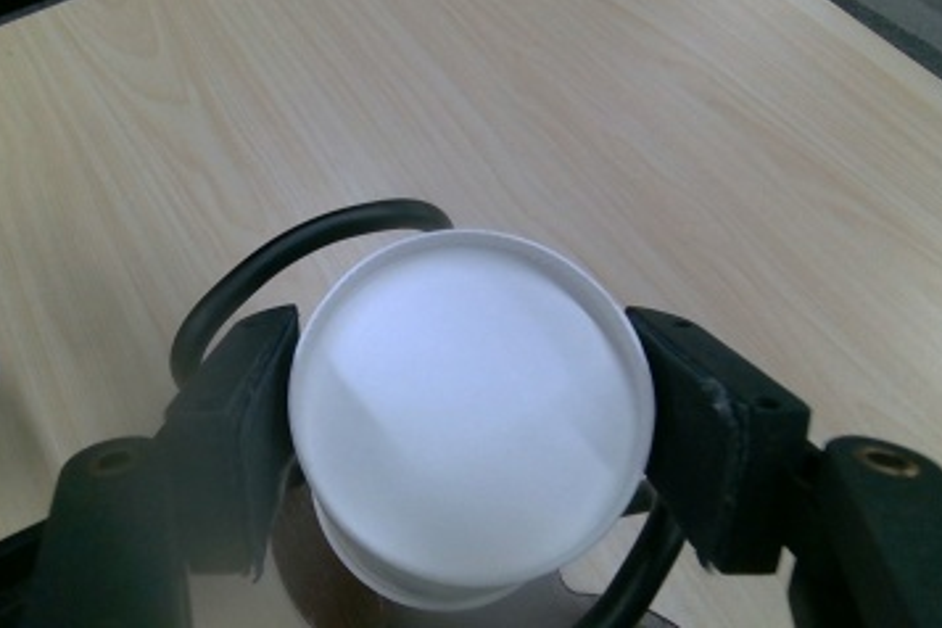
Looking at this photo, what's the depth of the paper cup in mm? Format: JSON -> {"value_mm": 82}
How about the paper cup, does it exceed 120 mm across? Format: JSON -> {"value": false}
